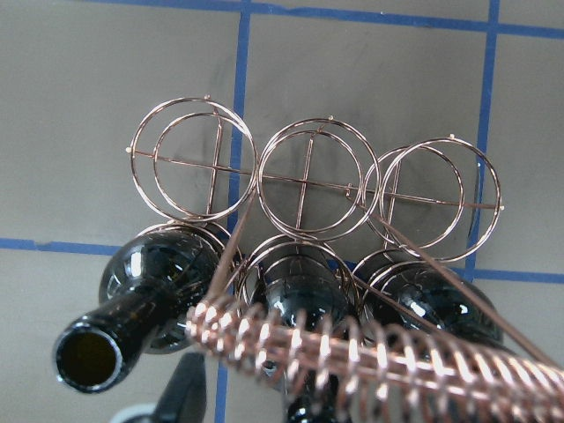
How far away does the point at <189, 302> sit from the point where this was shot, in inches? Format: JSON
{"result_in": 8.7}
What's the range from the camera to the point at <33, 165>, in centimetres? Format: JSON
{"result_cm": 38.7}
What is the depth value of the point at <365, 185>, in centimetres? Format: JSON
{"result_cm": 34.4}
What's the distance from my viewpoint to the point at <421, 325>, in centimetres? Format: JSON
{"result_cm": 23.4}
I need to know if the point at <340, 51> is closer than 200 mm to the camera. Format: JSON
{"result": false}
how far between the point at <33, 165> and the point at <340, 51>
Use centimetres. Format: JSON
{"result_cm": 31.2}
